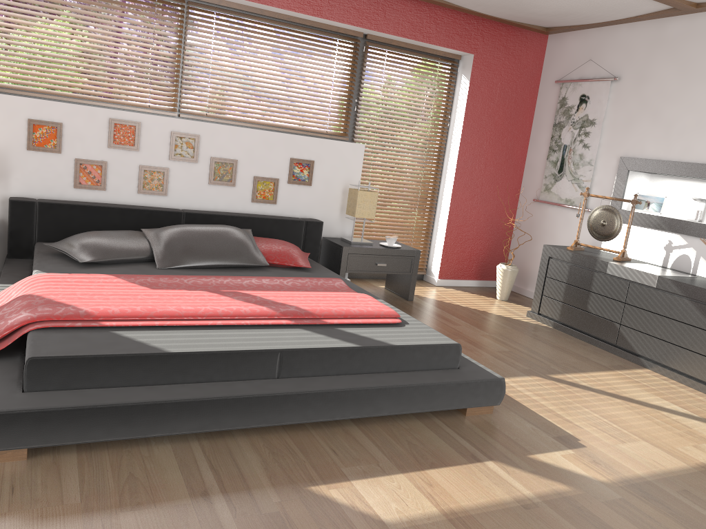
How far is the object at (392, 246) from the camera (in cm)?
495.9
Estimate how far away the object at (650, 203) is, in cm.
480.1
